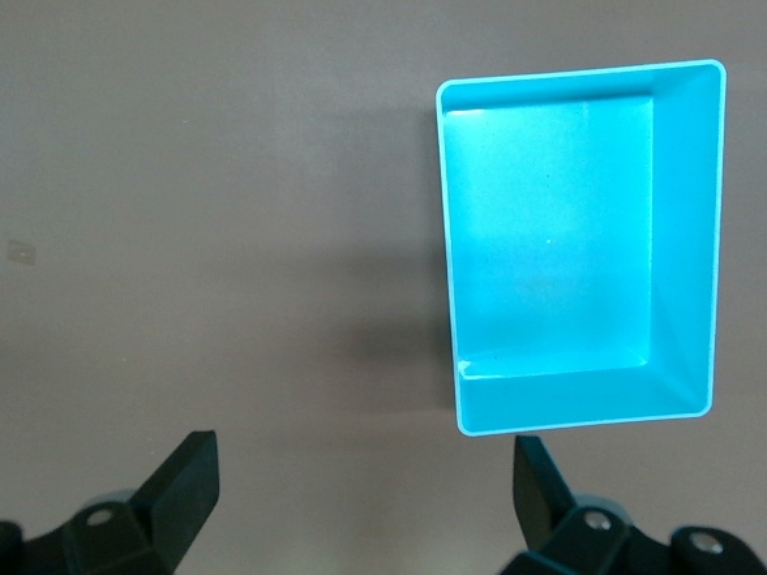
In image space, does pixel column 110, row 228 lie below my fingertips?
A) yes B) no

B)

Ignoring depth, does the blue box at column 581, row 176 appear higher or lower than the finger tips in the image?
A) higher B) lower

A)

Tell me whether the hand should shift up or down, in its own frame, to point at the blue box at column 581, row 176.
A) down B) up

B)

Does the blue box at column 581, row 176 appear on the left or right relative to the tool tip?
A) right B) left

A)

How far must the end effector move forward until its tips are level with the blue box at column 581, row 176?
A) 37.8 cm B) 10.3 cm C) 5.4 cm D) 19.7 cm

A)

